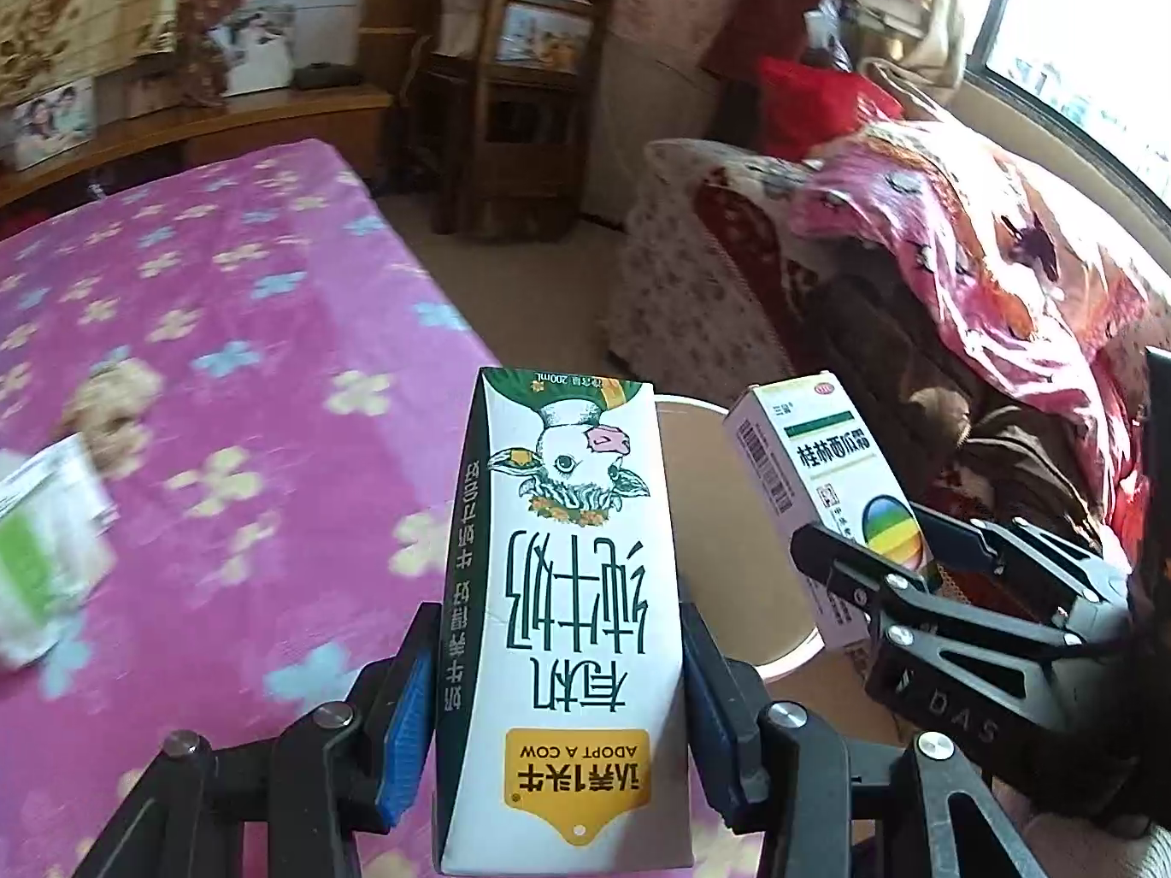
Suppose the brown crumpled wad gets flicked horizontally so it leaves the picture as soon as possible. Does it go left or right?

left

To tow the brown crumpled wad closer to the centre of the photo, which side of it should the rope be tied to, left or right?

right

